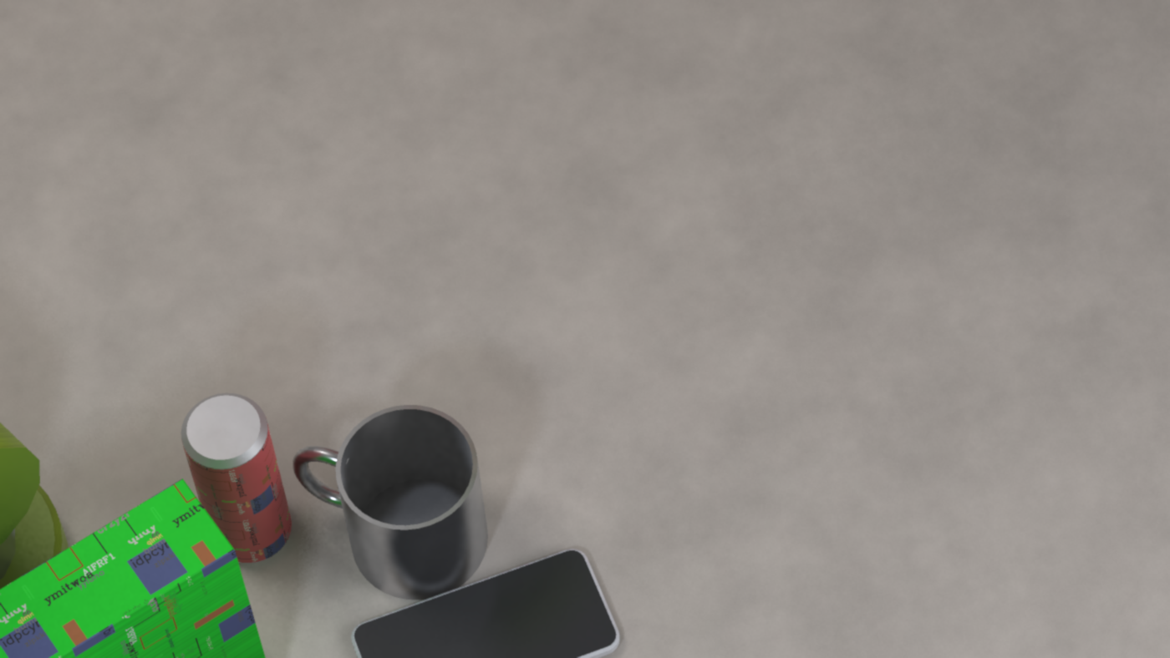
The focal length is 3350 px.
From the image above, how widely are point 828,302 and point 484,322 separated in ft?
0.75

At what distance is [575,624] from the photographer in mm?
2099

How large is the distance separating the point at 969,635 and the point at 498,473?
1.051 ft

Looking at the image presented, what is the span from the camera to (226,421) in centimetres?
204.0

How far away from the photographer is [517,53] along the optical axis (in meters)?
2.34

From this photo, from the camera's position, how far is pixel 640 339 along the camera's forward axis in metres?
2.21

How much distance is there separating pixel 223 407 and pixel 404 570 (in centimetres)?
15.5

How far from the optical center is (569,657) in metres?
2.09

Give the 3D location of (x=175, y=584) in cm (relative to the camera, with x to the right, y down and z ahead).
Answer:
(-23.3, 14.5, 190.1)

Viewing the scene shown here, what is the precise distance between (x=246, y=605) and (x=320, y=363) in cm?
28.4

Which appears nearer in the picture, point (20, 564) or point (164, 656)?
point (164, 656)

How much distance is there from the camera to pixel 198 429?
203.8 cm

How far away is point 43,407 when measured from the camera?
86.84 inches

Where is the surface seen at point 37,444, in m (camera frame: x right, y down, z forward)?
(-0.358, 0.076, 2.191)

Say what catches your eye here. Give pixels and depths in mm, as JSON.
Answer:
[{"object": "can", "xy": [237, 474], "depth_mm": 2037}, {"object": "mug", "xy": [406, 488], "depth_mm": 2159}]

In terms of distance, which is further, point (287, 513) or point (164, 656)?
point (287, 513)

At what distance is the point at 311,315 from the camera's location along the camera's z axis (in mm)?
2234
